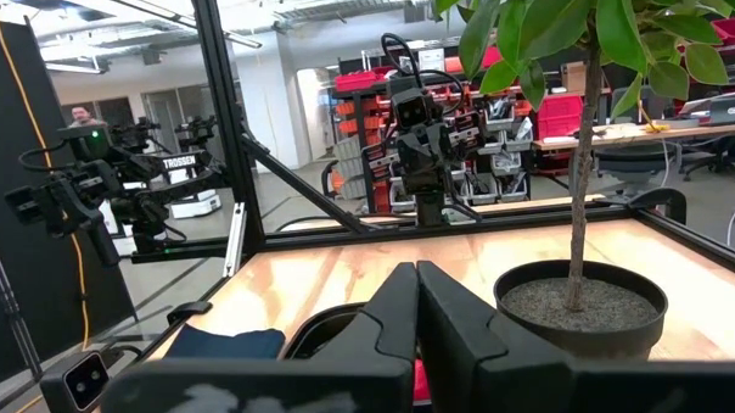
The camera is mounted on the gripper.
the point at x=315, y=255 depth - 72.6 cm
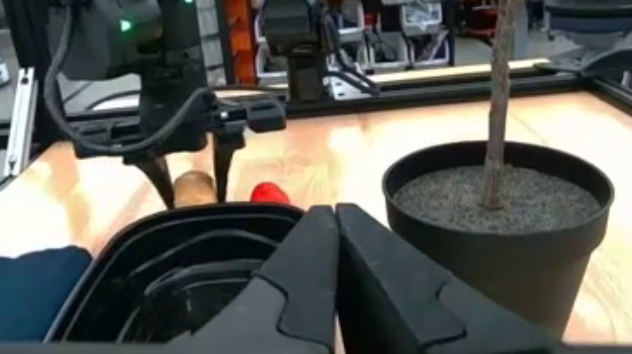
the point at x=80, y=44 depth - 38.8 cm
